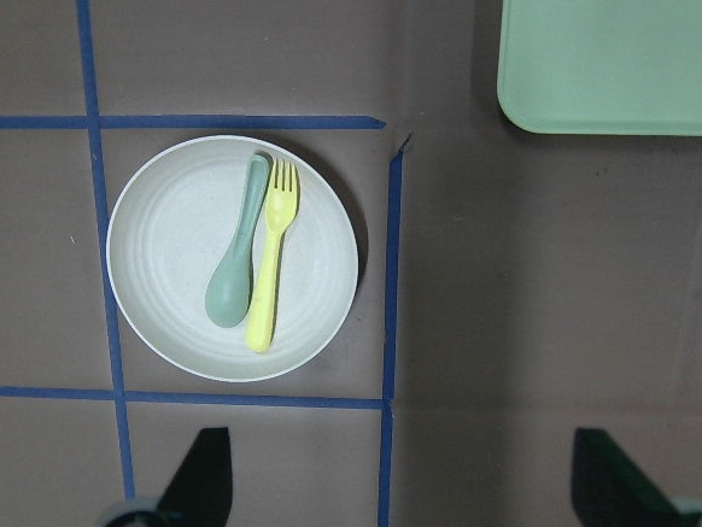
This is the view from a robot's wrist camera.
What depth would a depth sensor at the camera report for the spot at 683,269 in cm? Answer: Estimated at 45.6 centimeters.
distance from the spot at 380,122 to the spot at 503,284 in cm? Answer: About 16.7 centimeters.
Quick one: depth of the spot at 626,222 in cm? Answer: Somewhere near 44.9 centimeters.
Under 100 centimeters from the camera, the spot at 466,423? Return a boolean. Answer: true
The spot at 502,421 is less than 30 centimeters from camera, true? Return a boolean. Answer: false
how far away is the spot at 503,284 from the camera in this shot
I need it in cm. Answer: Maybe 46.9 centimeters.
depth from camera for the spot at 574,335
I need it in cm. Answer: Approximately 47.6 centimeters.
